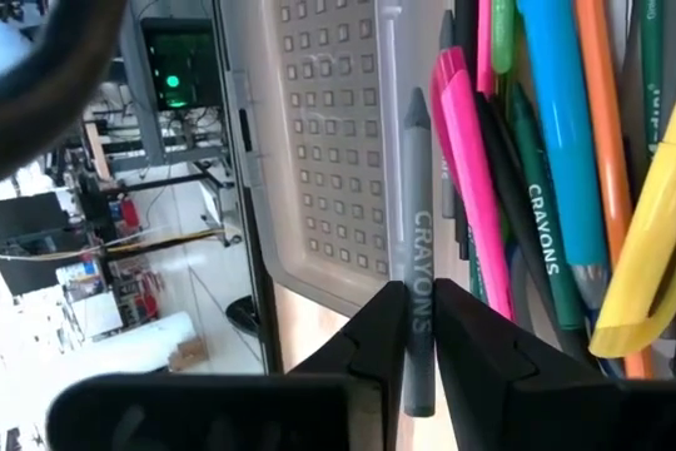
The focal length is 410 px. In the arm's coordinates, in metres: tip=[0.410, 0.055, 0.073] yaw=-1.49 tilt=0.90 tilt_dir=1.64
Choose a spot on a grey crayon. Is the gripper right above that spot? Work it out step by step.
Grey crayon: pixel (417, 301)
Spot straight below the gripper: (535, 250)
Gap right in the image ≈ 0.005 m (measured parallel to the ground, though from here the point appears left of the landing spot)
Gap up in the image ≈ 0.005 m (measured parallel to the ground, though from here the point appears below the landing spot)
Image right, in the arm's axes = (cos(yaw), sin(yaw)) = (cos(-1.49), sin(-1.49)) = (0.081, -0.997)
Image up, in the arm's axes = (-sin(yaw), cos(yaw)) = (0.997, 0.081)
Move = gap right × image right + gap up × image up = 0.005 × (0.081, -0.997) + 0.005 × (0.997, 0.081) = (0.005, -0.005) m
New position = tip + move = (0.410, 0.055) + (0.005, -0.005) = (0.415, 0.050) m
Length of the move = √(0.005² + (-0.005)²) = 0.007 m
Lined up (within 0.02 m)? 0.007 < 0.02, so yes
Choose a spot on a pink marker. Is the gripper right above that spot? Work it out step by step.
Pink marker: pixel (475, 188)
Spot straight below the gripper: (535, 250)
Gap right in the image ≈ -0.023 m
Gap up in the image ≈ 0.019 m
Image right, in the arm's axes = (cos(yaw), sin(yaw)) = (cos(-1.49), sin(-1.49)) = (0.081, -0.997)
Image up, in the arm's axes = (-sin(yaw), cos(yaw)) = (0.997, 0.081)
Move = gap right × image right + gap up × image up = -0.023 × (0.081, -0.997) + 0.019 × (0.997, 0.081) = (0.017, 0.024) m
New position = tip + move = (0.410, 0.055) + (0.017, 0.024) = (0.427, 0.079) m
Length of the move = √(0.017² + 0.024²) = 0.029 m
Lined up (within 0.02 m)? 0.029 ≥ 0.02, so no
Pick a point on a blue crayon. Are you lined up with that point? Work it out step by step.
Blue crayon: pixel (558, 125)
Spot straight below the gripper: (535, 250)
Gap right in the image ≈ 0.003 m
Gap up in the image ≈ 0.043 m
Image right, in the arm's axes = (cos(yaw), sin(yaw)) = (cos(-1.49), sin(-1.49)) = (0.081, -0.997)
Image up, in the arm's axes = (-sin(yaw), cos(yaw)) = (0.997, 0.081)
Move = gap right × image right + gap up × image up = 0.003 × (0.081, -0.997) + 0.043 × (0.997, 0.081) = (0.043, 0.000) m
New position = tip + move = (0.410, 0.055) + (0.043, 0.000) = (0.453, 0.055) m
Length of the move = √(0.043² + 0.000²) = 0.043 m
Lined up (within 0.02 m)? 0.043 ≥ 0.02, so no
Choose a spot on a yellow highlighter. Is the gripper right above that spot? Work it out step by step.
Yellow highlighter: pixel (662, 188)
Spot straight below the gripper: (535, 250)
Gap right in the image ≈ 0.037 m
Gap up in the image ≈ 0.030 m
Image right, in the arm's axes = (cos(yaw), sin(yaw)) = (cos(-1.49), sin(-1.49)) = (0.081, -0.997)
Image up, in the arm's axes = (-sin(yaw), cos(yaw)) = (0.997, 0.081)
Move = gap right × image right + gap up × image up = 0.037 × (0.081, -0.997) + 0.030 × (0.997, 0.081) = (0.033, -0.034) m
New position = tip + move = (0.410, 0.055) + (0.033, -0.034) = (0.443, 0.021) m
Length of the move = √(0.033² + (-0.034)²) = 0.047 m
Lined up (within 0.02 m)? 0.047 ≥ 0.02, so no
